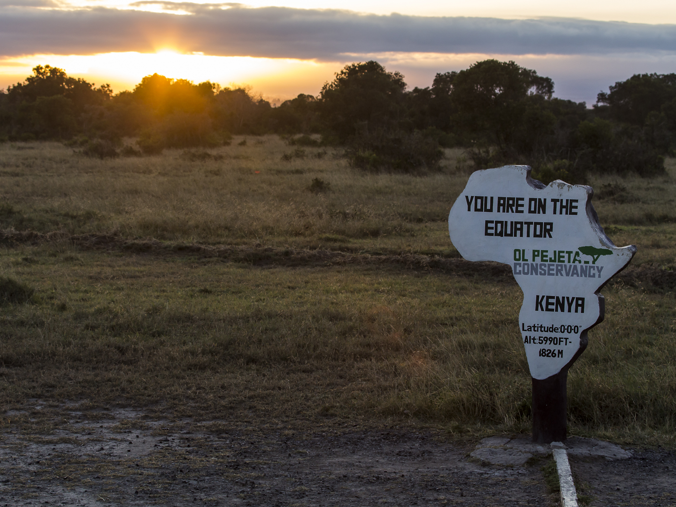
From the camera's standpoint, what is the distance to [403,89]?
1730 inches

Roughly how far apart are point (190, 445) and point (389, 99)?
128 ft

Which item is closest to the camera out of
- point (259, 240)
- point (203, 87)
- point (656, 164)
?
point (259, 240)

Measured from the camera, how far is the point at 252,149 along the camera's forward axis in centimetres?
3325

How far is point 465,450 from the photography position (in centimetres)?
404

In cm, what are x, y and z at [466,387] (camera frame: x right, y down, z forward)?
(95, 100, 483)

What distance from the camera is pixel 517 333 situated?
21.1 feet

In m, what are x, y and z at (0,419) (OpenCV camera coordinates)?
(-2.34, 1.15, 4.46)

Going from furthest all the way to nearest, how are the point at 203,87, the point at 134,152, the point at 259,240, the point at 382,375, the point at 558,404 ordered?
the point at 203,87 → the point at 134,152 → the point at 259,240 → the point at 382,375 → the point at 558,404

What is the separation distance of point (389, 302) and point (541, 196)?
4.17 meters

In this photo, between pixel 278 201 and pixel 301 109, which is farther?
pixel 301 109

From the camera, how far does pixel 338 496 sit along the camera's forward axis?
133 inches

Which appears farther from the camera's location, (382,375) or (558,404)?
(382,375)

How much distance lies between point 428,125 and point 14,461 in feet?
145

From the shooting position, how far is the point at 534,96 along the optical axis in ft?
127

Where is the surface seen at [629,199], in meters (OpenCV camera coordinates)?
(7.60, -1.41, 17.00)

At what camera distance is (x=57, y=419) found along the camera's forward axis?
4.49m

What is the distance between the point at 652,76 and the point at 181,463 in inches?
2256

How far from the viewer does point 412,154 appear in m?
23.5

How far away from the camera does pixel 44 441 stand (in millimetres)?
4100

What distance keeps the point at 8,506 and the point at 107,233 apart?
29.5 ft

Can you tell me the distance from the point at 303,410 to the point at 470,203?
195 centimetres

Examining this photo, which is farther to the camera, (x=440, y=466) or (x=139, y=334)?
(x=139, y=334)
